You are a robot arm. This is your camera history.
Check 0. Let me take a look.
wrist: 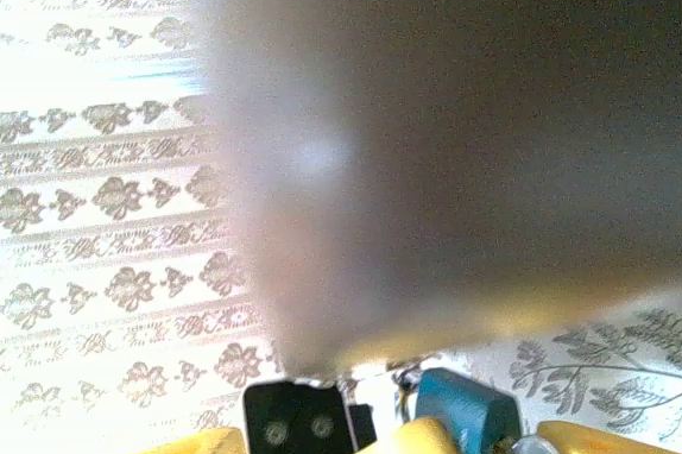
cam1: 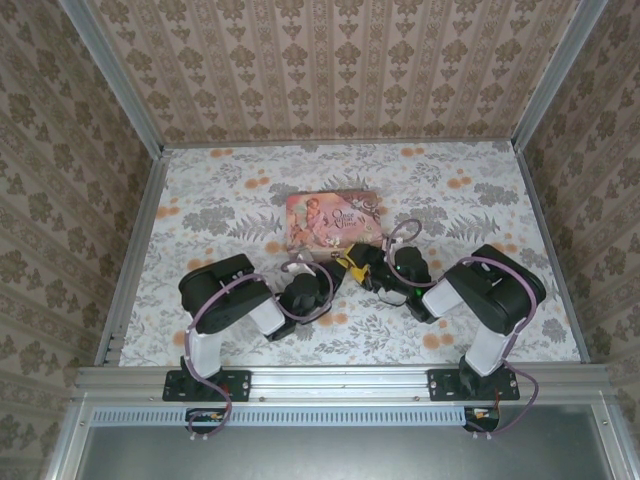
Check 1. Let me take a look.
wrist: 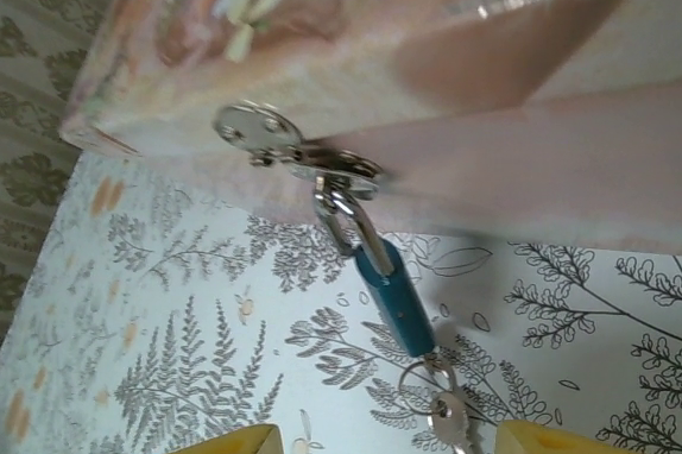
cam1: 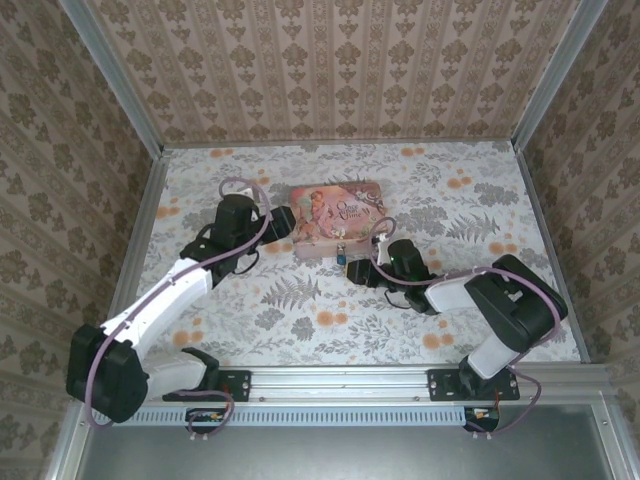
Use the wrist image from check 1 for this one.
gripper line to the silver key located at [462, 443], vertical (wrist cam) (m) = down 0.02
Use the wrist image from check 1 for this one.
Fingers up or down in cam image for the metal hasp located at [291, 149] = up
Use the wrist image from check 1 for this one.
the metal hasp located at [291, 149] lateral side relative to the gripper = left
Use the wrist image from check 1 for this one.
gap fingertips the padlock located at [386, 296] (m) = 0.03
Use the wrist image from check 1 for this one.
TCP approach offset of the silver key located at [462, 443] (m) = 0.02
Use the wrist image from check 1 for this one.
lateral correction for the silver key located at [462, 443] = right
